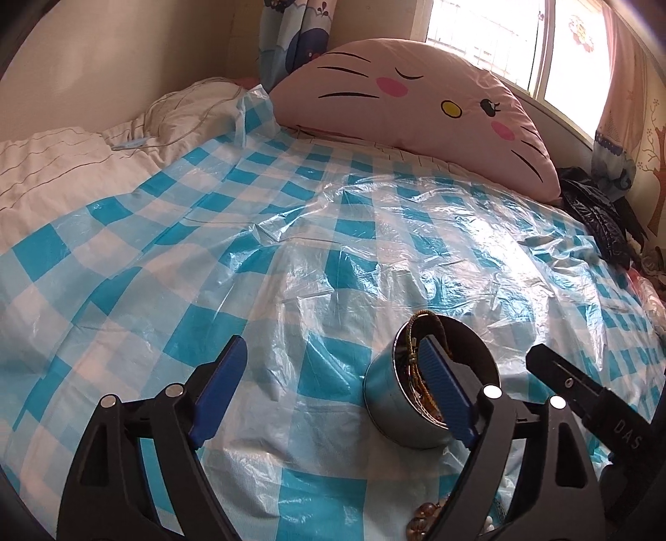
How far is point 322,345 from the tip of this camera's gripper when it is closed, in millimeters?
70

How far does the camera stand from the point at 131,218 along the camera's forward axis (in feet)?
0.761

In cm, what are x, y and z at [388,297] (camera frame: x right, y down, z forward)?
(5.7, 2.6, 24.8)

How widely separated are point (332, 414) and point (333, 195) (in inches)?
14.67

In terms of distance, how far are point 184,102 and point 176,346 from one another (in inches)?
25.34

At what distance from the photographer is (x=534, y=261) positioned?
1.338ft

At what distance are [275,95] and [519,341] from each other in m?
0.835

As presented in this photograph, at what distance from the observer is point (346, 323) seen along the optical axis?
0.218 m

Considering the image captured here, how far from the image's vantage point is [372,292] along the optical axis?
24.8 cm

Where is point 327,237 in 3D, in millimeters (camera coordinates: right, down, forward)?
(-4, -41, 310)

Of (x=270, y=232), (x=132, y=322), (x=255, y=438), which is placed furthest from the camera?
(x=270, y=232)

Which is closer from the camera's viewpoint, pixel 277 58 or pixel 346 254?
pixel 346 254

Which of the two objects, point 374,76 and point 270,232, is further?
point 374,76

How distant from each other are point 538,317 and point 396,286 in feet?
0.658

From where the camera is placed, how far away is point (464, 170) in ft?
2.232

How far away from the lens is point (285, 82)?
0.628 meters

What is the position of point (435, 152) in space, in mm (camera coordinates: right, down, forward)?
(329, -372, 701)

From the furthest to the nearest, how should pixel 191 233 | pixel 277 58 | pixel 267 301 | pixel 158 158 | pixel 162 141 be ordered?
pixel 277 58 → pixel 162 141 → pixel 158 158 → pixel 191 233 → pixel 267 301

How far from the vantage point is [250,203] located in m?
0.363

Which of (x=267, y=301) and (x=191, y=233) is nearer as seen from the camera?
(x=267, y=301)

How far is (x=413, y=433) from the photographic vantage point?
0.135 metres

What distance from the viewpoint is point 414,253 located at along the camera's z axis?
32.4 centimetres

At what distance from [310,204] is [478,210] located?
392 millimetres

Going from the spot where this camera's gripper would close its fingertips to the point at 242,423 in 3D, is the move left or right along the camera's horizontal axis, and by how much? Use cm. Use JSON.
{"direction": "left", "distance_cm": 5.6}

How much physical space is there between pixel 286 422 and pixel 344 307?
0.115 m

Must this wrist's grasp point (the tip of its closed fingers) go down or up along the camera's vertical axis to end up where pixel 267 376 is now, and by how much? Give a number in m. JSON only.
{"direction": "down", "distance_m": 0.039}

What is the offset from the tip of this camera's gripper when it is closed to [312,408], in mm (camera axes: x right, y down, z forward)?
(-12, 59, 26)
